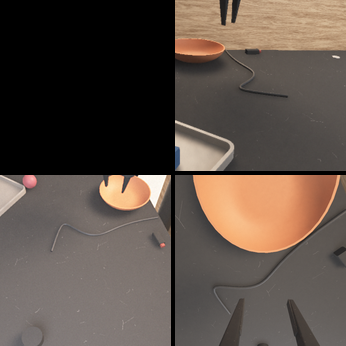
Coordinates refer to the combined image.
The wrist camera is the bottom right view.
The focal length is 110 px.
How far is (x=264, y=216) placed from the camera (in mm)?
160

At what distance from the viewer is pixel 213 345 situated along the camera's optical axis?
39.6 centimetres

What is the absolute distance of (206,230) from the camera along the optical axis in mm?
173

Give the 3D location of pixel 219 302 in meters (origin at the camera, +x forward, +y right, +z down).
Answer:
(0.261, -0.098, 0.102)

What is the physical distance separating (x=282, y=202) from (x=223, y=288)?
205mm

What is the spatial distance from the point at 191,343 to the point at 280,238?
1.583 feet

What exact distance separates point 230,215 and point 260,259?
0.091m

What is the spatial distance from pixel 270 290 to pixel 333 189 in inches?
7.97

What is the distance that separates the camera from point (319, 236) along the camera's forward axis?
18.2 centimetres

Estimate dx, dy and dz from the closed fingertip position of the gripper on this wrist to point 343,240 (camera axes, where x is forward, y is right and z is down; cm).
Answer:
(8.1, 13.4, -7.4)

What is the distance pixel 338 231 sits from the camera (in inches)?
7.03

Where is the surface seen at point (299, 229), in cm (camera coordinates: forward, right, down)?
(15.3, 5.4, -4.4)

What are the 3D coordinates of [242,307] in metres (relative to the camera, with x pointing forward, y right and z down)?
(0.094, -0.016, 0.041)

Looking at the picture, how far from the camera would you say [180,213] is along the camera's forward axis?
6.28 inches

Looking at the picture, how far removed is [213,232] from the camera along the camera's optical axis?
6.88 inches

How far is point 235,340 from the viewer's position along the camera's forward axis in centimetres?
7.1

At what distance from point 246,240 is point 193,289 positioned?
18.2cm

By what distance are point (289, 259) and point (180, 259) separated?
0.205m

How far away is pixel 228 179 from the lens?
13.4 centimetres
